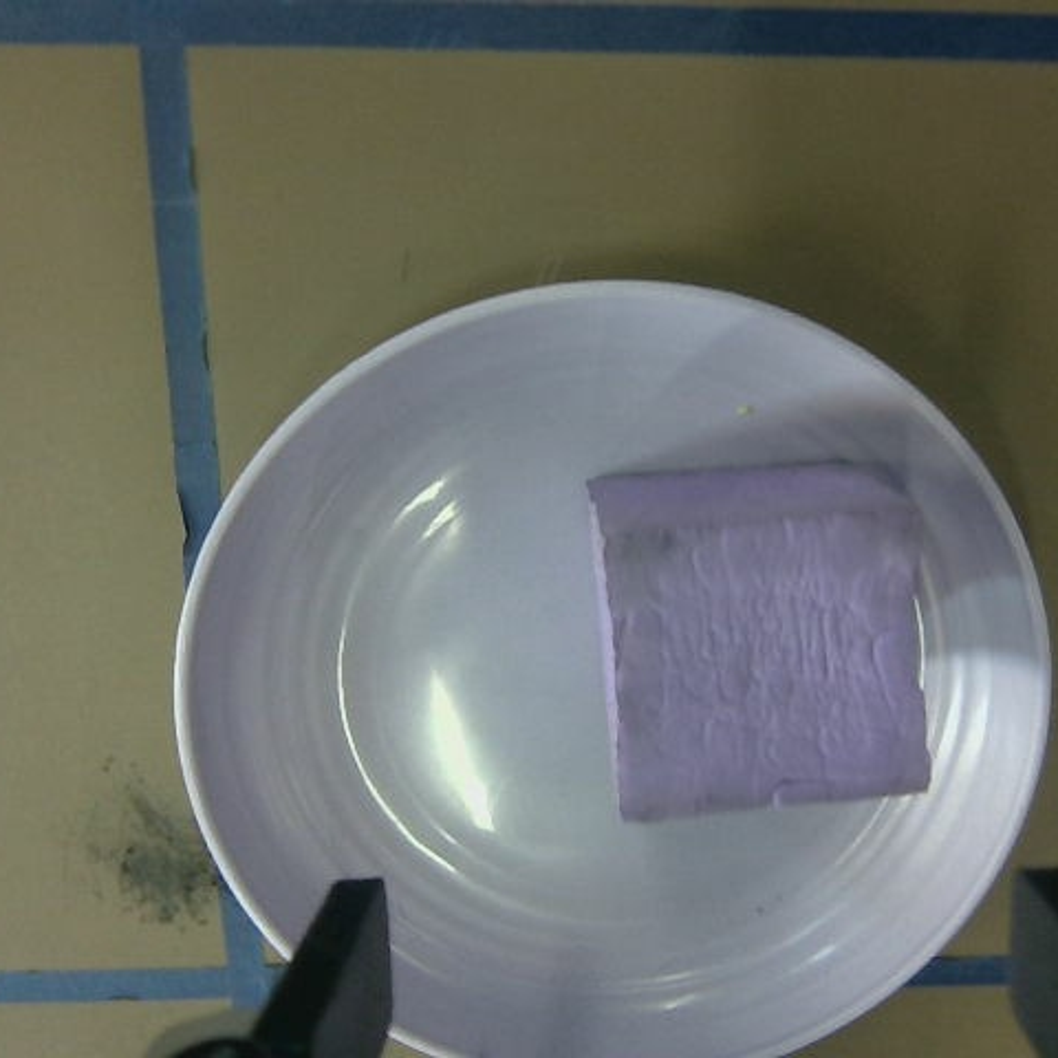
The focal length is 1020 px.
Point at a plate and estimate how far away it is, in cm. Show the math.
Position in the image: (393, 695)
Opposite edges: (177, 670), (1048, 670)
Size in pixels = 1048 - 177 = 871 px
True size ≈ 19.8 cm
Distance from the camera = focal length * true size / size in pixels = 1020 * 19.8 / 871 = 23.2 cm
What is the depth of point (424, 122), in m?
0.23
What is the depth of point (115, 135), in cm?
22.5
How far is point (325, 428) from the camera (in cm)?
21.8
